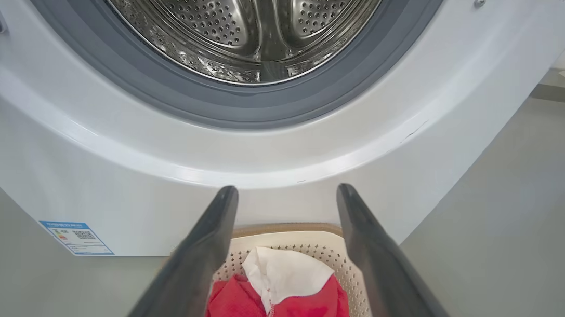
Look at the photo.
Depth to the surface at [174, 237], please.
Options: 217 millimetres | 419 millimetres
419 millimetres
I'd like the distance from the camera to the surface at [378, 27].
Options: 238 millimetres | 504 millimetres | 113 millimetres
238 millimetres
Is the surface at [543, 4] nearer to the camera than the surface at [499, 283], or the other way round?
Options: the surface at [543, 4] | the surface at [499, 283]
the surface at [543, 4]
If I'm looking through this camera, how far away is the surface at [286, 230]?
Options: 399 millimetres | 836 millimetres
399 millimetres
